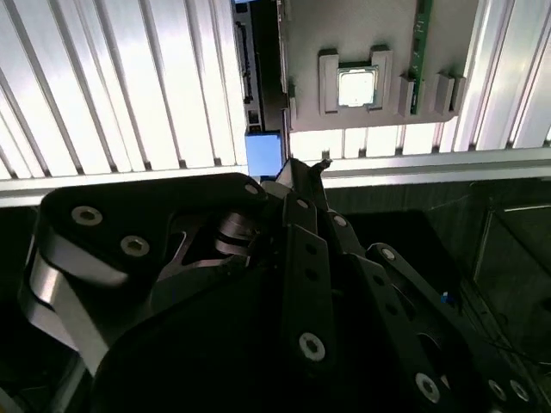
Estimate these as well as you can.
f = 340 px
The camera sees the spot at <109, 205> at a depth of 8.0 centimeters.
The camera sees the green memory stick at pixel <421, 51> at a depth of 28.7 centimeters.
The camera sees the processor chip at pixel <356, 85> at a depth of 31.2 centimeters.
